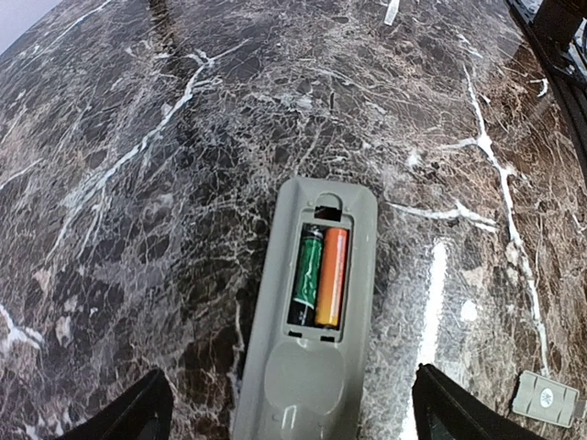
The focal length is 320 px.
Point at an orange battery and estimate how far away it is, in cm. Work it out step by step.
Pixel: (331, 284)
Endpoints: (326, 326), (338, 228)
Span in pixels = sqrt((338 - 326)^2 + (326 - 228)^2) = 99 px
True span ≈ 4.3 cm
Depth = focal length * true span / span in pixels = 320 * 4.3 / 99 = 13.9 cm
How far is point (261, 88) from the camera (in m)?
0.208
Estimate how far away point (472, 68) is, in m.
0.234
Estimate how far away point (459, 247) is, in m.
0.156
